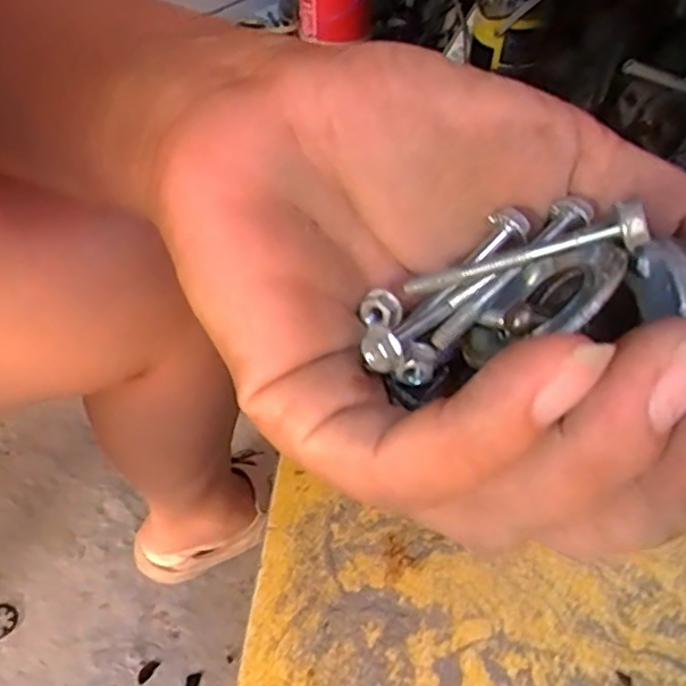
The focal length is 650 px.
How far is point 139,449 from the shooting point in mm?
394

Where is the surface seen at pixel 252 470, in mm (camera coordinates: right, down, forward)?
(-87, 123, 622)

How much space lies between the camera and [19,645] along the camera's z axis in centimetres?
58.3

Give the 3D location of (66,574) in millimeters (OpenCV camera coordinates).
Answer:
(-268, 224, 627)

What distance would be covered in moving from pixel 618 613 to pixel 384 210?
0.414 ft

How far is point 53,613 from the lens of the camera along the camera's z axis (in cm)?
60.4

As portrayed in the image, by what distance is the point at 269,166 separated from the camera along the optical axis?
12.5 centimetres

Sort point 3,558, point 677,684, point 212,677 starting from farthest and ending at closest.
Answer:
point 3,558 → point 212,677 → point 677,684

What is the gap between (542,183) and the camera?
0.126m

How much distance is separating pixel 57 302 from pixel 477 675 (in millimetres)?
207

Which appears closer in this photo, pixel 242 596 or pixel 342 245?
pixel 342 245

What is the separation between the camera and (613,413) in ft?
0.291

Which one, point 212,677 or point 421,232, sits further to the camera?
point 212,677

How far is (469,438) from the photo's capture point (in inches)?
3.54

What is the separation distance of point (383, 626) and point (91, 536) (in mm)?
566

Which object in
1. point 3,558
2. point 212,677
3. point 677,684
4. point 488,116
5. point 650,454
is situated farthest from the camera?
point 3,558

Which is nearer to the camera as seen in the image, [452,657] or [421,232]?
[421,232]

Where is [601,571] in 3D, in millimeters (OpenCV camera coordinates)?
(72, 64, 181)

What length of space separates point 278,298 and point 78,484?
2.141 ft

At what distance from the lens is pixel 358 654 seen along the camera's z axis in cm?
17.0

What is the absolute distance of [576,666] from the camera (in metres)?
0.165

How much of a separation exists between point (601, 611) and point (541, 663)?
22 mm

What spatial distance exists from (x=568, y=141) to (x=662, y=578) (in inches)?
4.94
